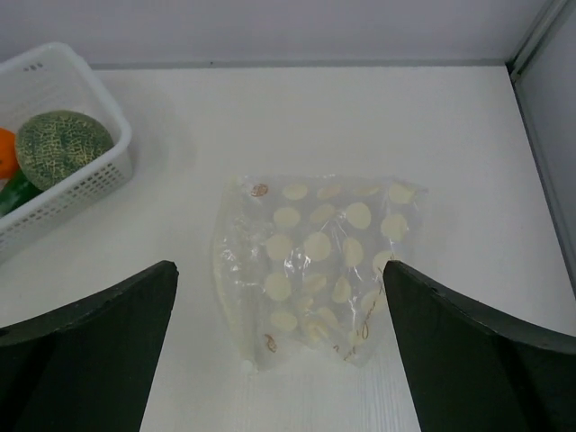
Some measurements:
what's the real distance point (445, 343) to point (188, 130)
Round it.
57 cm

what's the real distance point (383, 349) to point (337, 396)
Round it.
8 cm

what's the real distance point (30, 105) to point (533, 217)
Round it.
80 cm

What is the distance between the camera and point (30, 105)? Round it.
57 cm

